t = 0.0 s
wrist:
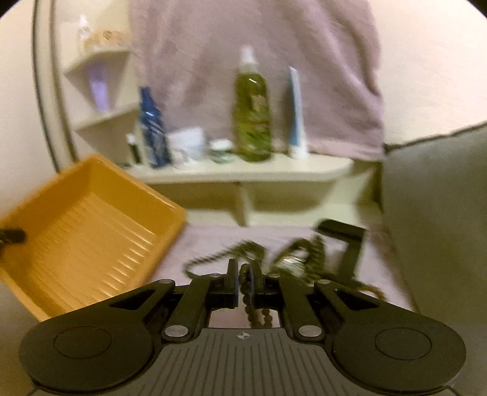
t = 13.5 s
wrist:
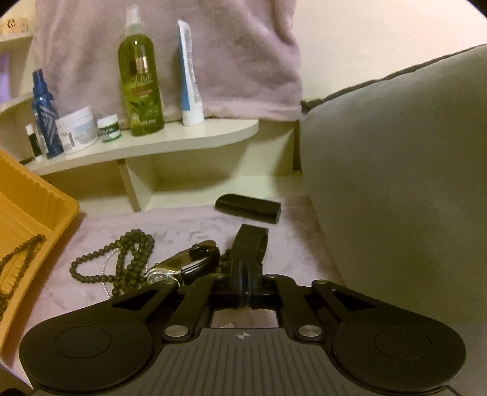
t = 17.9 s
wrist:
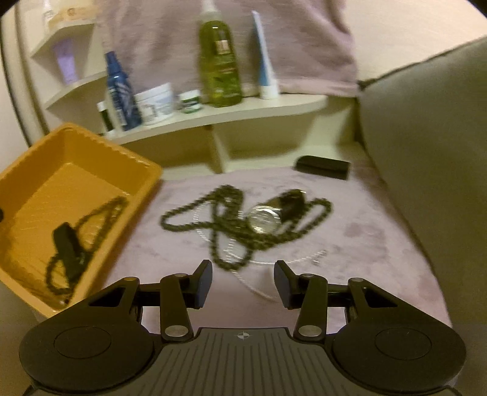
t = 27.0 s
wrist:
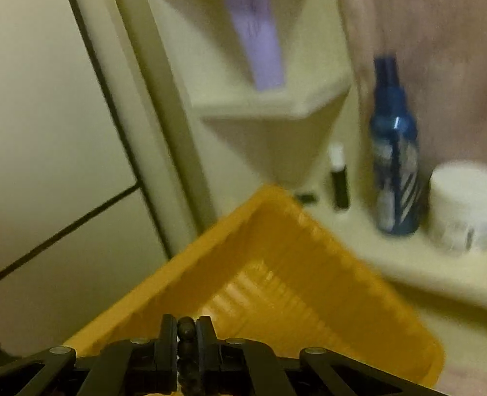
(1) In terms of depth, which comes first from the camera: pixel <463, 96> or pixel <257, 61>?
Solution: It looks like pixel <463, 96> is nearer.
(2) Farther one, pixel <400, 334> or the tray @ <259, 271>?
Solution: My answer is the tray @ <259, 271>.
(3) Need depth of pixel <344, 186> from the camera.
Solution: About 33.4 centimeters.
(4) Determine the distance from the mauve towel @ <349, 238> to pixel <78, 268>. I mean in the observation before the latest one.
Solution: Best guess: 28.5 centimeters.
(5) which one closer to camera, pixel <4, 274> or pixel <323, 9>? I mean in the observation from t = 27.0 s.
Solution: Looks like pixel <323, 9>.
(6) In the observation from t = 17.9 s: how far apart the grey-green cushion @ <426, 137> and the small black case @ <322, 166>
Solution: 14.7 centimeters
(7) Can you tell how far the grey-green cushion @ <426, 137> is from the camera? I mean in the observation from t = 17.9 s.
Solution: Approximately 15.2 centimeters.
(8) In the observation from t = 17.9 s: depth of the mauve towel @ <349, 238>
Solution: Close to 20.2 centimeters.
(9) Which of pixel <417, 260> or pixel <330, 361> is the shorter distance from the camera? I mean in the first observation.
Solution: The closer one is pixel <330, 361>.
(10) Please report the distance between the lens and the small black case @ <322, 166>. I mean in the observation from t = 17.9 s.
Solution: Somewhere near 28.4 centimeters.
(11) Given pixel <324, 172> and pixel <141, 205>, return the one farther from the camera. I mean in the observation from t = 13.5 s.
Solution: Probably pixel <141, 205>.
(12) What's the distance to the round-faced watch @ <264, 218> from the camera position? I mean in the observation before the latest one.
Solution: The depth is 22.9 centimeters.
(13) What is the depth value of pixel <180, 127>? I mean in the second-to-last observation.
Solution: Depth: 30.4 centimeters.
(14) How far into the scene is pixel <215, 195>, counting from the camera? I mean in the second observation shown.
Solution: 32.1 centimeters from the camera.
